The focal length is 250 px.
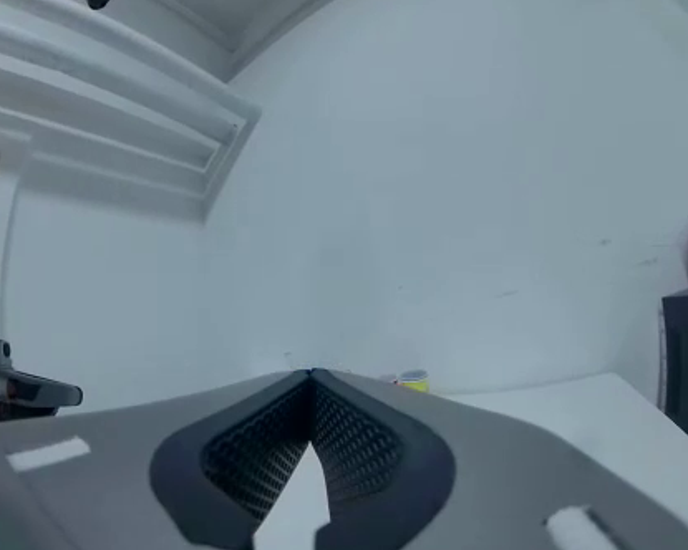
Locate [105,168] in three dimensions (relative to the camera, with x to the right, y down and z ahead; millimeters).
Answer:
(-1132, -490, 808)

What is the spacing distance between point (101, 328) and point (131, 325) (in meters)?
0.132

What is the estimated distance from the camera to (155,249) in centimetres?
101.0

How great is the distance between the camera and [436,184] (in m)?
0.673

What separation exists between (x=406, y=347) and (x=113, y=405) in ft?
3.833

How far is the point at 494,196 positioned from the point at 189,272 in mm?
1338

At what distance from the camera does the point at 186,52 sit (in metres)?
1.076

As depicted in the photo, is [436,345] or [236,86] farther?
[236,86]

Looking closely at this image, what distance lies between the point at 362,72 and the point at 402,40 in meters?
0.196

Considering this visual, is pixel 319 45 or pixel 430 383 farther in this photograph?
pixel 319 45

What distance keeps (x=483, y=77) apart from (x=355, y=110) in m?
0.444

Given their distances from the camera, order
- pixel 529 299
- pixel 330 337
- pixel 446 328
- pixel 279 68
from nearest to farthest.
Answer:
pixel 529 299 < pixel 446 328 < pixel 330 337 < pixel 279 68

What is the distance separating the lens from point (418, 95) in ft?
2.243

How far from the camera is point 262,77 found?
106.1 centimetres

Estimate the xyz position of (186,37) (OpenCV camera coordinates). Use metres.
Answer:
(-1.062, -1.651, 1.070)

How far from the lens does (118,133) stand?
838mm

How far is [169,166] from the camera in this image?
111.1cm

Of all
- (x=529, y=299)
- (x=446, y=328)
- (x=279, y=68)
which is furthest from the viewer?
(x=279, y=68)

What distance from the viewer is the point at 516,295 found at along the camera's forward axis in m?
0.579

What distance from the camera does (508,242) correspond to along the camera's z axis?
0.588m

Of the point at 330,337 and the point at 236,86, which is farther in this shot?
the point at 236,86

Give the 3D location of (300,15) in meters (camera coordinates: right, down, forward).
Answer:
(-0.213, -1.547, 1.023)

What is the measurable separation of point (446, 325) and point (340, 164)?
0.621 m
